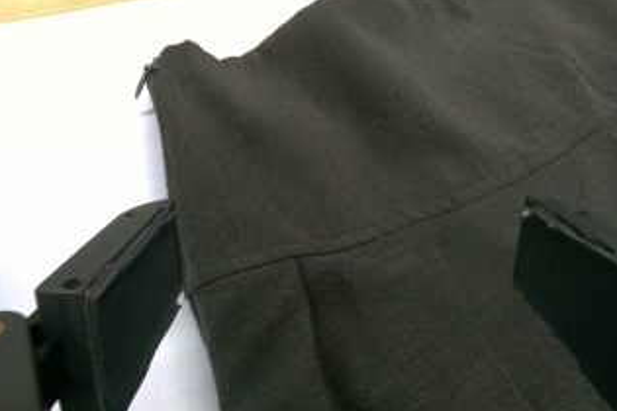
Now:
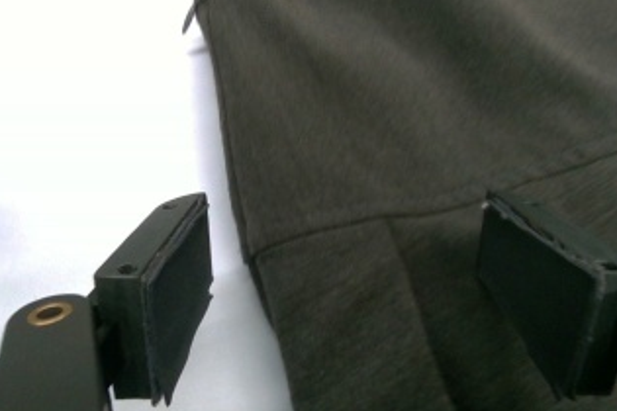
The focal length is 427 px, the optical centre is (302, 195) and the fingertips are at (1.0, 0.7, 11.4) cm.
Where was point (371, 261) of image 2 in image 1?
[281, 294]
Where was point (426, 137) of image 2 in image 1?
[334, 188]
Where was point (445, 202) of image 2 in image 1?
[346, 242]
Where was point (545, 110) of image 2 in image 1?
[430, 163]
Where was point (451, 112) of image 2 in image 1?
[357, 165]
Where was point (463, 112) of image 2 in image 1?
[366, 165]
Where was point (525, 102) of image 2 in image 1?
[415, 156]
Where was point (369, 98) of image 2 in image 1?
[288, 156]
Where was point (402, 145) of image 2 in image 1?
[314, 195]
